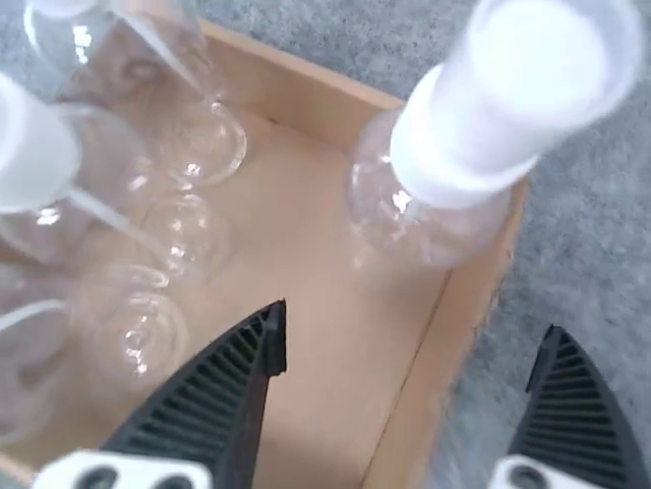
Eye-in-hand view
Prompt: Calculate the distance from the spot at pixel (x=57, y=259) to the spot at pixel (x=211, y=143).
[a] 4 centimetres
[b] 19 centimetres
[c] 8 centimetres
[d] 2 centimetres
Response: c

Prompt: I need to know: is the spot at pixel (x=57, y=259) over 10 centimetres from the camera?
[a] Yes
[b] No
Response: a

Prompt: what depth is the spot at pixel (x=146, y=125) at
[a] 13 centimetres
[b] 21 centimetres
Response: b

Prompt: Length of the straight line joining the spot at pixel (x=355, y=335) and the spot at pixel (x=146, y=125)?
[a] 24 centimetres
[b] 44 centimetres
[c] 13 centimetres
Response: c

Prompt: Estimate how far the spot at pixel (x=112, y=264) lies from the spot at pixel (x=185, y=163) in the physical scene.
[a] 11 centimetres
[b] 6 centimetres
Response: b

